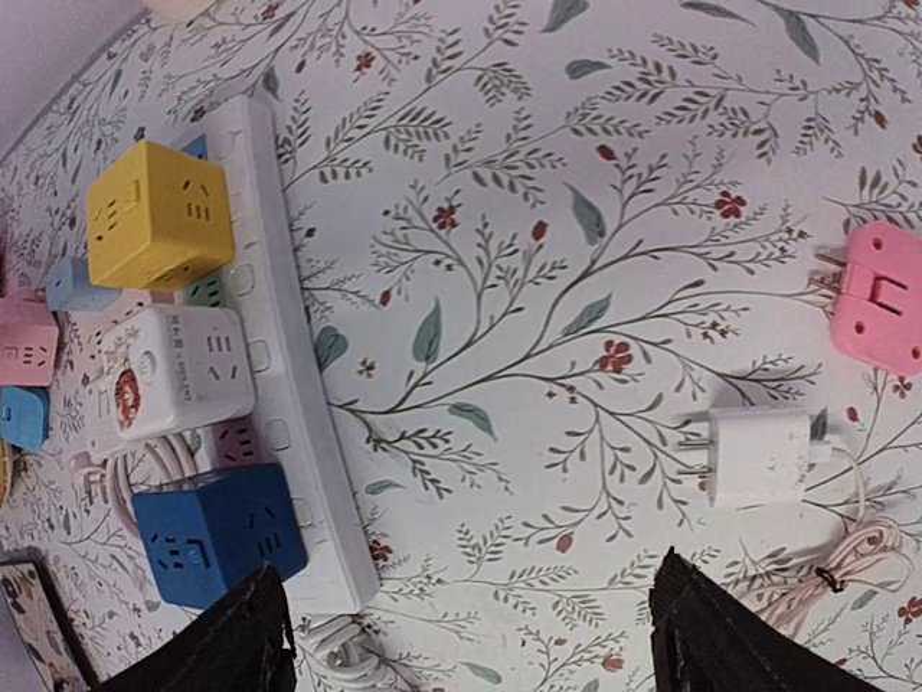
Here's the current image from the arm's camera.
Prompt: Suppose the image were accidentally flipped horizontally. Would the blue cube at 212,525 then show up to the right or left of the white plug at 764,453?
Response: right

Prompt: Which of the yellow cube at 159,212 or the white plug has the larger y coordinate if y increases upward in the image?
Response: the yellow cube

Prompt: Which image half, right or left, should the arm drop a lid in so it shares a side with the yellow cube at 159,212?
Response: left

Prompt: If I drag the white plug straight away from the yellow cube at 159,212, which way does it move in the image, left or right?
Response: right

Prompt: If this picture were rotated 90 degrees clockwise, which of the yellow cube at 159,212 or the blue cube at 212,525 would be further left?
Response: the blue cube

